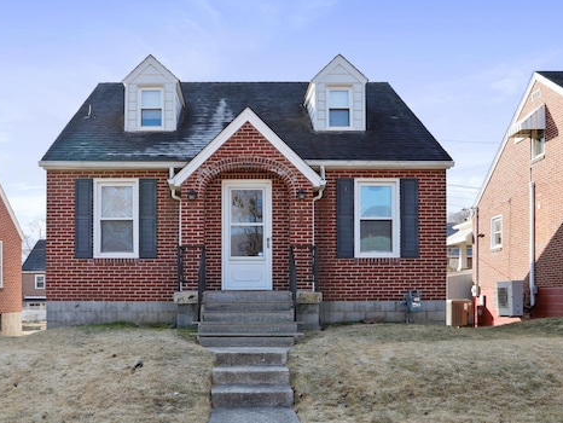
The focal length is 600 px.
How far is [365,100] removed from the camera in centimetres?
1505

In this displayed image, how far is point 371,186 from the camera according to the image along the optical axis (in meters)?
13.3

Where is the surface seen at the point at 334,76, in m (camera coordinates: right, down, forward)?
(1.21, -3.14, 14.24)

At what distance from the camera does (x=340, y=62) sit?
14.3 meters

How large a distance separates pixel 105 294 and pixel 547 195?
40.5 ft

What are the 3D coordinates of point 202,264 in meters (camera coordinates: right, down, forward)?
(-1.50, 0.99, 11.28)

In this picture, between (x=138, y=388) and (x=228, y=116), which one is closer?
(x=138, y=388)

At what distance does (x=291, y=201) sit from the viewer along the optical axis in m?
12.3

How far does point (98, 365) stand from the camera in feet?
25.5

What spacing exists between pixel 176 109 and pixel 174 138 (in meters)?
0.99

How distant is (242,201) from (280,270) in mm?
1672

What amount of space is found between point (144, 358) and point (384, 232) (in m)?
6.79

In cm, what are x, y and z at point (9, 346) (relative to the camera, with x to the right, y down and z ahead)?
(-439, 217, 938)

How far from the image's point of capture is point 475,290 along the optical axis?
22018 mm

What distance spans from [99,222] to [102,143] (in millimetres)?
1860

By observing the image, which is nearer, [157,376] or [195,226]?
[157,376]

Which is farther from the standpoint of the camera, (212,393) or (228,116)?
(228,116)

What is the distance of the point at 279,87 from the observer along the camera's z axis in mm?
16637

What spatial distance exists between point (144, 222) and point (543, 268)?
11276 millimetres

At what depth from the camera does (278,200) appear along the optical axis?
41.8 ft

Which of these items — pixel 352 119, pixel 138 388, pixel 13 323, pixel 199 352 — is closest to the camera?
pixel 138 388

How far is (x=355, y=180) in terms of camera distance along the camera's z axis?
1321 centimetres

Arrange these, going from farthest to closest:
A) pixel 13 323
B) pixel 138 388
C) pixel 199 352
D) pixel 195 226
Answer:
1. pixel 13 323
2. pixel 195 226
3. pixel 199 352
4. pixel 138 388
